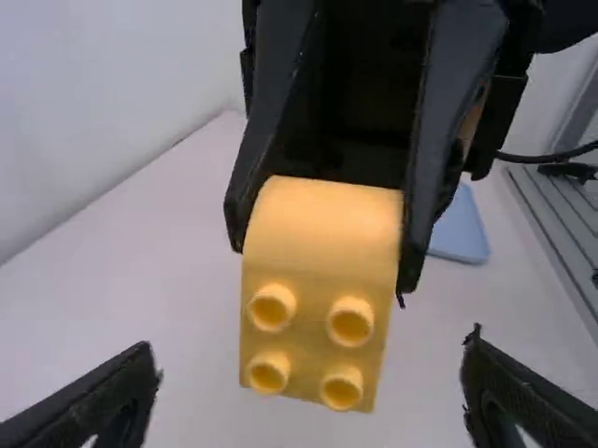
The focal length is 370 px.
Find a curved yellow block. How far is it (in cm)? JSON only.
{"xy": [322, 234], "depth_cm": 7.6}
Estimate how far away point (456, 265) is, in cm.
50.9
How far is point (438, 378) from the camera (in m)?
0.353
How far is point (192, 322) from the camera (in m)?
0.370
